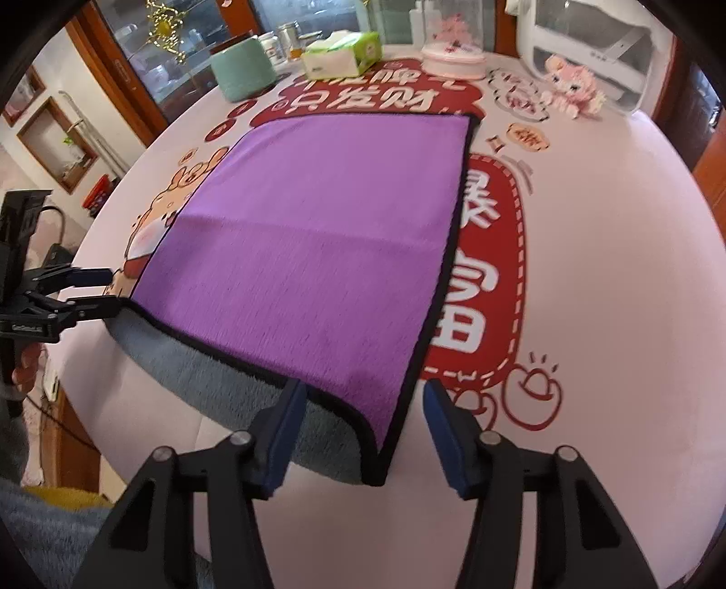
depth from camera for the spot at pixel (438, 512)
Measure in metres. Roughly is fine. roughly 0.12 m
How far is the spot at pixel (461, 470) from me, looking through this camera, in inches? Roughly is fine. roughly 3 in
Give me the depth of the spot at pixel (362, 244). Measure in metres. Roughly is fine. roughly 0.19 m
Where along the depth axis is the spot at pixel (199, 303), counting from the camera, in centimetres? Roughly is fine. roughly 20 cm
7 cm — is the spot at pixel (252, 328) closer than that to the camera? no
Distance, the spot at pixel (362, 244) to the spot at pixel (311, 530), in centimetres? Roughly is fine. roughly 19 cm
